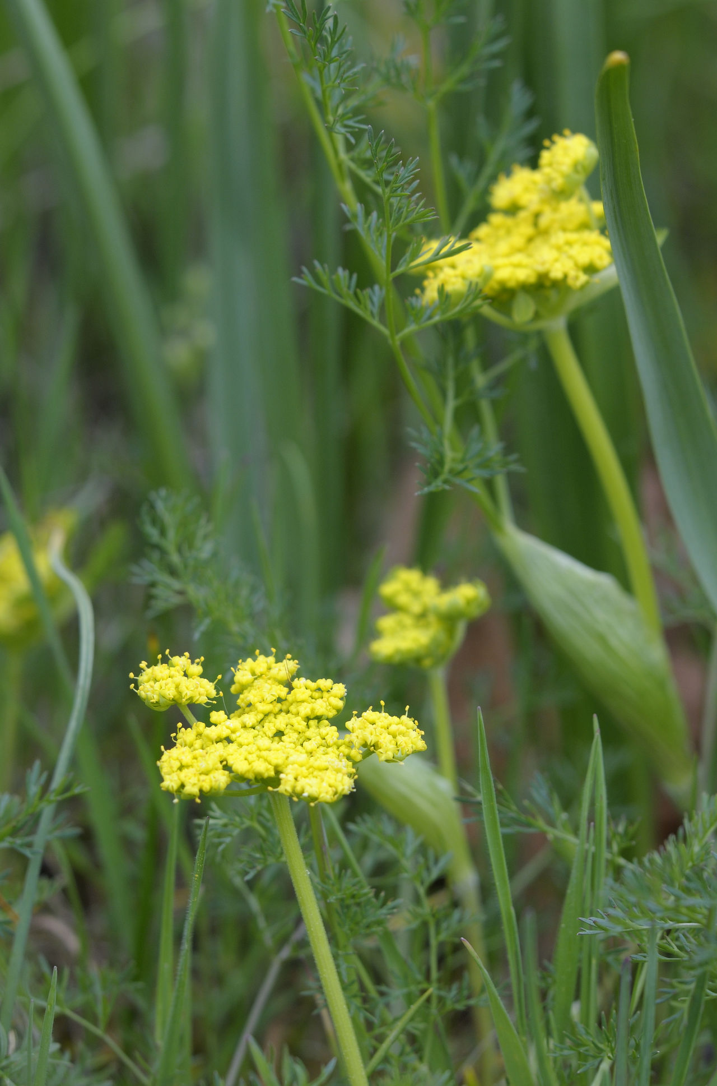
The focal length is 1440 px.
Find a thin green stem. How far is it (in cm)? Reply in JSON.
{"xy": [606, 469], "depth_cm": 25.1}
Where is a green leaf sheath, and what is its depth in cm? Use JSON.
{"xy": [606, 648], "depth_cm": 25.9}
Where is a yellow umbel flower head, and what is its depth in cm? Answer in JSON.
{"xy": [280, 738], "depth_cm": 19.9}
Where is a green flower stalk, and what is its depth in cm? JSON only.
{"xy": [435, 648], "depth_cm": 24.6}
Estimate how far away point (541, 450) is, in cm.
30.9
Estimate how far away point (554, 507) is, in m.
0.31
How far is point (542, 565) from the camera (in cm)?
26.0
